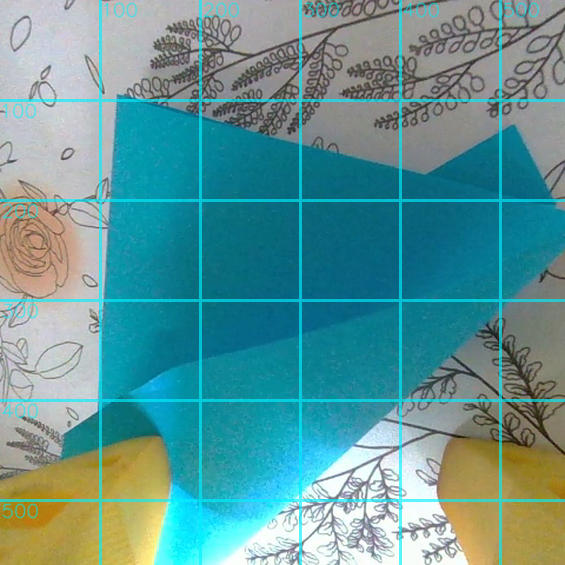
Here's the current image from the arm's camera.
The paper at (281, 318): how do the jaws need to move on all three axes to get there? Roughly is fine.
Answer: 1 centimetre to the left, 3 centimetres up and 1 centimetre forward.
